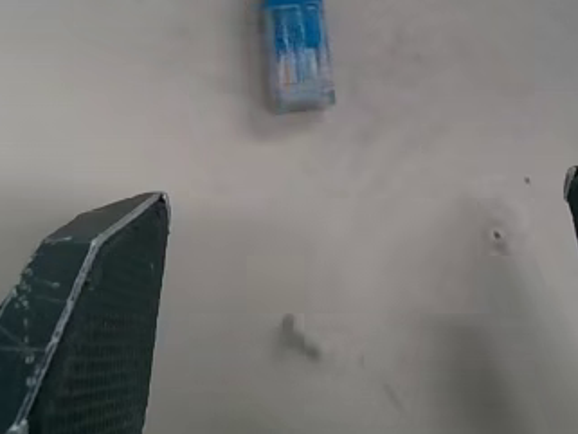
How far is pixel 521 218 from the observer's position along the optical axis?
118 mm

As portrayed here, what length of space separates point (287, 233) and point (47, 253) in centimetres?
5.0

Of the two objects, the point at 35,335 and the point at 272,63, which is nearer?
the point at 35,335

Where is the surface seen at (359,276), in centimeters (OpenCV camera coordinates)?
(1.1, 1.0, 11.6)

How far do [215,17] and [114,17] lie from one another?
2.0 centimetres

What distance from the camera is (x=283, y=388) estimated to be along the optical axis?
0.107 meters

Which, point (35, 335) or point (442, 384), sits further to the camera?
point (442, 384)

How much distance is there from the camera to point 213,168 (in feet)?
0.405

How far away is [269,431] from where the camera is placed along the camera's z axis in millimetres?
104

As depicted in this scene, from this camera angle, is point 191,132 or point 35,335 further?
point 191,132

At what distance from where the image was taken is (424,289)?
0.114 meters

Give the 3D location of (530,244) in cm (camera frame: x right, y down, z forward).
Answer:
(4.0, 0.4, 11.6)

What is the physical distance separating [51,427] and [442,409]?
6.2 centimetres

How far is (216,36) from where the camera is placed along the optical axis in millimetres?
135

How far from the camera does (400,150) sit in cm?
12.5

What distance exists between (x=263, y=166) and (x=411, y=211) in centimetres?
2.7

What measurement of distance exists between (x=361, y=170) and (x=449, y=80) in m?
0.026

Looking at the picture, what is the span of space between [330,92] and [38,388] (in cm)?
8.1

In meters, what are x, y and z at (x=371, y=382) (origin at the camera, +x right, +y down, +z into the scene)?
(0.012, 0.025, 0.108)

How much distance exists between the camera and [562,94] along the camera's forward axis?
12.8cm

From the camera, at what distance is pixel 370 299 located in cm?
11.4
